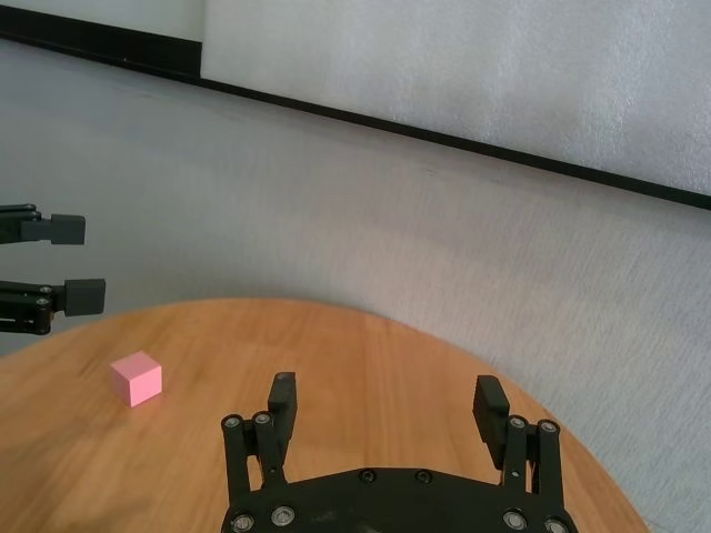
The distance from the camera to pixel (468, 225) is 0.502 metres.
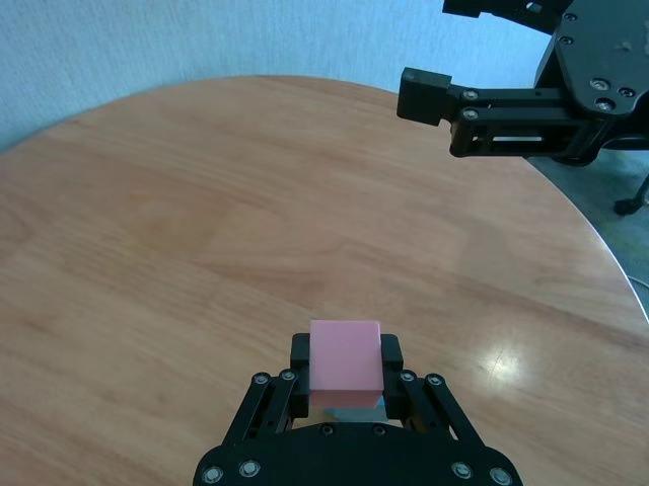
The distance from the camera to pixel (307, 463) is 0.102 metres.
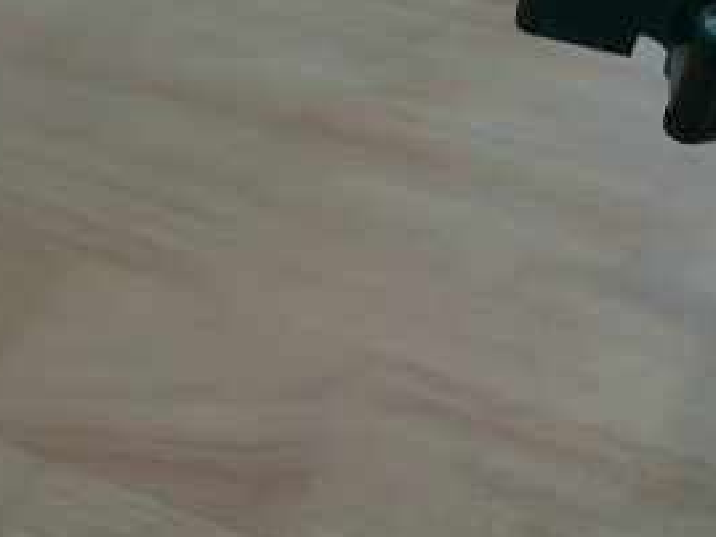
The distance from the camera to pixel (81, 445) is 0.295 metres.
